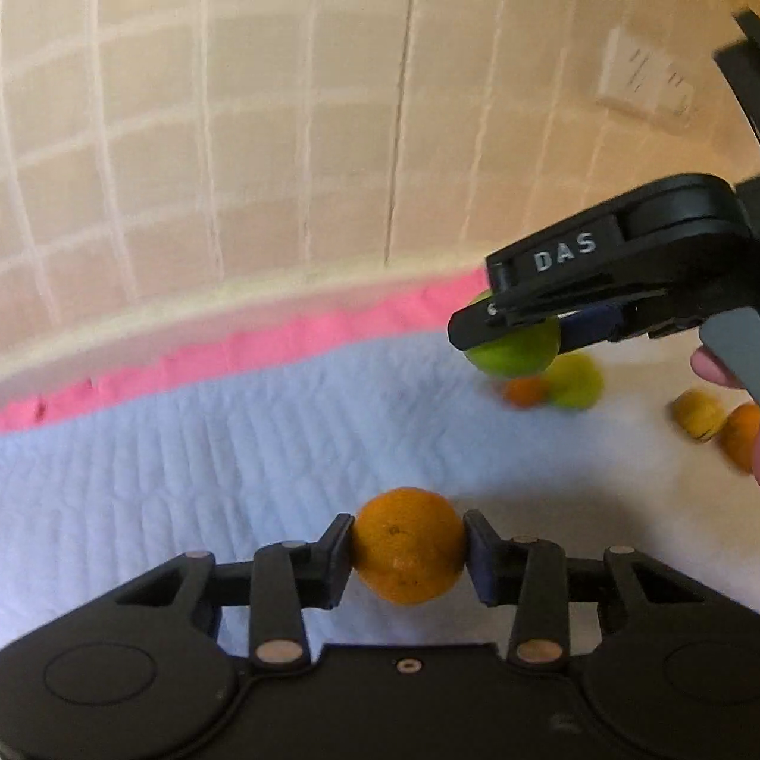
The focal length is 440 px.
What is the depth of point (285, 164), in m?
0.287
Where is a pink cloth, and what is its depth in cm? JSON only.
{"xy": [428, 307], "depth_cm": 38.3}
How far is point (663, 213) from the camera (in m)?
0.083
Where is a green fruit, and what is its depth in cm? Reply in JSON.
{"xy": [576, 382], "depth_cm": 30.5}
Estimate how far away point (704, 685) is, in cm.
4.4
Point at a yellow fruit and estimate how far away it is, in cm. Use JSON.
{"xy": [407, 535], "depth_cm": 12.6}
